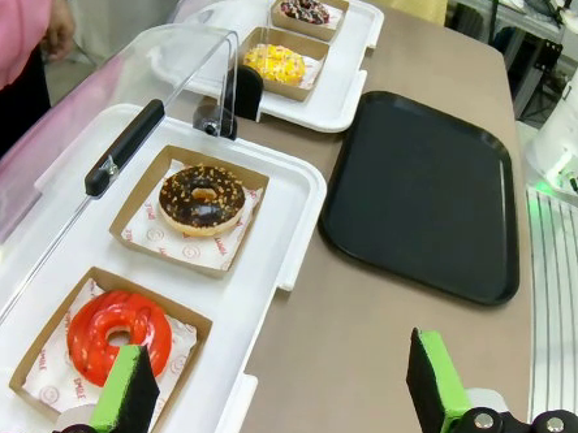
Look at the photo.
closer one (pixel column 81, row 151, pixel column 466, row 264): Pixel column 81, row 151
pixel column 382, row 35 observed depth: 90.2 cm
camera range to pixel column 145, row 371: 12.7 cm
camera-to-pixel column 422, row 223 distance: 58.7 cm
viewer distance to pixel column 501, row 100: 84.2 cm
depth at pixel column 475, row 86: 85.2 cm
Distance (pixel column 145, row 371, pixel column 382, row 35): 90.8 cm
